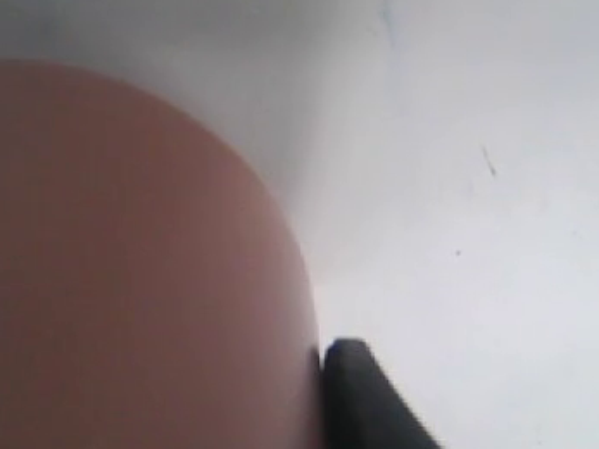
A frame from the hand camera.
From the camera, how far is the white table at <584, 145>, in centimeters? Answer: 14.5 centimeters
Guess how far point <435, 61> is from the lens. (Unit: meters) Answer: 0.137 meters
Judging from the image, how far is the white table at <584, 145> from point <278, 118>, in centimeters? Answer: 5.2 centimeters
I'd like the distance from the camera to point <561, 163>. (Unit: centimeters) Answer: 14.5 centimeters
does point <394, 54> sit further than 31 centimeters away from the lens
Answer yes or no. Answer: no
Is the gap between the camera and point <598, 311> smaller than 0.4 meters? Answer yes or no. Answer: yes
